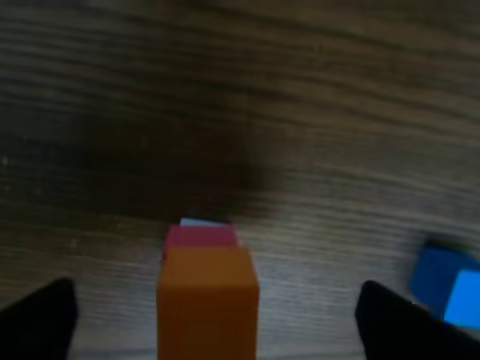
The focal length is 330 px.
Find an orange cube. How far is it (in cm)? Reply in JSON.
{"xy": [207, 285], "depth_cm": 8.0}
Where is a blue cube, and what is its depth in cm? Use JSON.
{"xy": [465, 291], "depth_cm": 14.0}
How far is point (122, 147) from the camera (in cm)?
15.1
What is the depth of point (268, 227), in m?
0.160
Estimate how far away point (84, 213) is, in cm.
15.5
